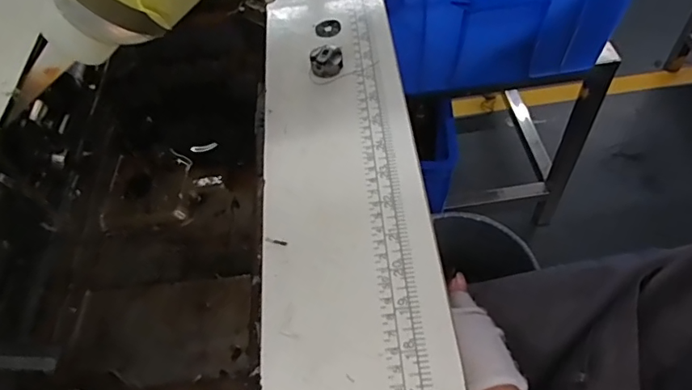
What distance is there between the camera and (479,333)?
328mm

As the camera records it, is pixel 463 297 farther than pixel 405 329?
Yes

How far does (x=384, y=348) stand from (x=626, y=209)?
1.053 meters

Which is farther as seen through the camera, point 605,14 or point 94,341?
point 605,14

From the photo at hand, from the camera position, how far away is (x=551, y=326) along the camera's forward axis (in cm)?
42.5

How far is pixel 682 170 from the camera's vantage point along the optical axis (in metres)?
1.135

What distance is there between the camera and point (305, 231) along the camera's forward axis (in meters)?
0.331

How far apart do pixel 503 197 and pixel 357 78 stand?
716mm

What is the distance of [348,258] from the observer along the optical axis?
1.039 ft

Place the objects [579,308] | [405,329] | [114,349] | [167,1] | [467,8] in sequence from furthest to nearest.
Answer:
1. [467,8]
2. [579,308]
3. [114,349]
4. [405,329]
5. [167,1]

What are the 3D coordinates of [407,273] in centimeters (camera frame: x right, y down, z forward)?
(3.7, 4.8, 30.6)

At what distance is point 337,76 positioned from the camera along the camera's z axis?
41.2 centimetres

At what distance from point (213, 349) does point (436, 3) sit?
48.8 cm

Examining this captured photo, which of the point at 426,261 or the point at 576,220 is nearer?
the point at 426,261

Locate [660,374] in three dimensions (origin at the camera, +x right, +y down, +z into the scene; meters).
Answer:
(0.246, 0.140, 0.390)

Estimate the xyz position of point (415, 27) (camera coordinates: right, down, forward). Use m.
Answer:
(0.091, -0.220, 0.658)

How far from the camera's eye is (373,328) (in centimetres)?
28.8

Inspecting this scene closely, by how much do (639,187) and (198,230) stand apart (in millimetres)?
1070

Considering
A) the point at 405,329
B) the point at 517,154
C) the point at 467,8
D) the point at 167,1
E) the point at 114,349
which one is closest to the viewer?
the point at 167,1

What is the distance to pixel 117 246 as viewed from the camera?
1.416 ft

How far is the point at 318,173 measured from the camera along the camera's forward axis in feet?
1.176

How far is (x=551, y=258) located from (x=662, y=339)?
2.317 ft

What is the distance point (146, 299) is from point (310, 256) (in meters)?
0.164
